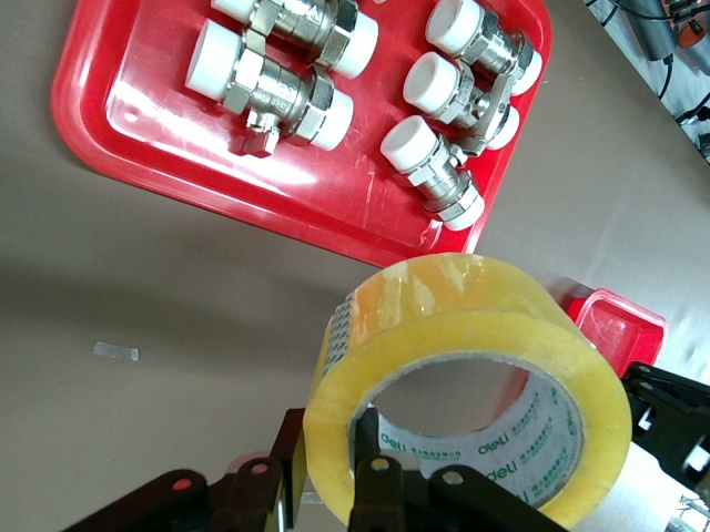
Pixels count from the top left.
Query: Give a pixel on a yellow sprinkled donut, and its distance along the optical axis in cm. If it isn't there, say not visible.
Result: not visible
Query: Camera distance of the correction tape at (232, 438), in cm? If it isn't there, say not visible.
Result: not visible
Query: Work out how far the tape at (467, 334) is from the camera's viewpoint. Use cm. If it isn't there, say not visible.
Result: Approximately 12.9 cm.
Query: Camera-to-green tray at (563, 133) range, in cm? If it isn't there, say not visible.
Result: not visible
